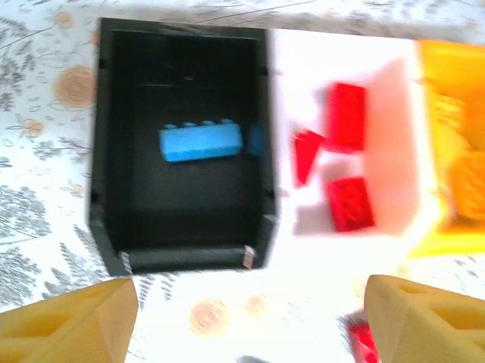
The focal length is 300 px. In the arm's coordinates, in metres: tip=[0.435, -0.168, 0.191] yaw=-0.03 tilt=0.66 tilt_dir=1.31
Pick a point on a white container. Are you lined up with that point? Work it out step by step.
White container: at (394, 91)
Going straight down, the gripper lands at: (219, 260)
Gap right in the picture ≈ 0.141 m
Gap up in the picture ≈ 0.132 m
Picture right, in the arm's axes = (cos(yaw), sin(yaw)) = (cos(-0.03), sin(-0.03)) = (1.000, -0.030)
Picture up, in the arm's axes = (-sin(yaw), cos(yaw)) = (0.030, 1.000)
Move = gap right * picture right + gap up * picture up = 0.141 * (1.000, -0.030) + 0.132 * (0.030, 1.000) = (0.145, 0.128) m
Target = tip + move = (0.435, -0.168) + (0.145, 0.128) = (0.580, -0.040) m
Distance to move = sqrt(0.145^2 + 0.128^2) = 0.193 m
Lined up (within 0.02 m)? 0.193 >= 0.02, so no
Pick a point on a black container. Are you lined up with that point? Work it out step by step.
Black container: at (182, 257)
Going straight down, the gripper lands at: (219, 260)
Gap right in the picture ≈ -0.028 m
Gap up in the picture ≈ 0.003 m
Picture right, in the arm's axes = (cos(yaw), sin(yaw)) = (cos(-0.03), sin(-0.03)) = (1.000, -0.030)
Picture up, in the arm's axes = (-sin(yaw), cos(yaw)) = (0.030, 1.000)
Move = gap right * picture right + gap up * picture up = -0.028 * (1.000, -0.030) + 0.003 * (0.030, 1.000) = (-0.028, 0.004) m
Target = tip + move = (0.435, -0.168) + (-0.028, 0.004) = (0.407, -0.164) m
Distance to move = sqrt((-0.028)^2 + 0.004^2) = 0.028 m
Lined up (within 0.02 m)? 0.028 >= 0.02, so no
